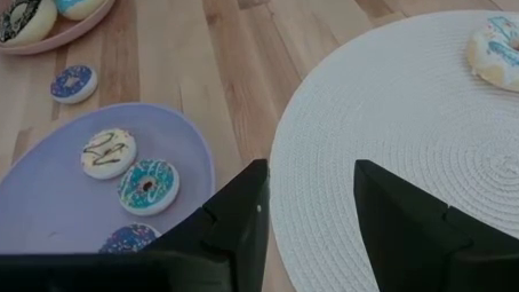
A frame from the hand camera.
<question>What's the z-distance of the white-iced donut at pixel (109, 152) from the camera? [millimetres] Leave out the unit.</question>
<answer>325</answer>
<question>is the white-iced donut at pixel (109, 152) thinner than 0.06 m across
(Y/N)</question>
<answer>Y</answer>
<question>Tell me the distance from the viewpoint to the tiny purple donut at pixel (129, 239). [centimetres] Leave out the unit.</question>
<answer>27.4</answer>
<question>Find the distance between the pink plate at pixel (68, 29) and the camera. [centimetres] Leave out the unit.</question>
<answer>48.5</answer>
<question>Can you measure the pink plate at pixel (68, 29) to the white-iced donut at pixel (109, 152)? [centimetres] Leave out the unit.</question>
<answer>25.0</answer>
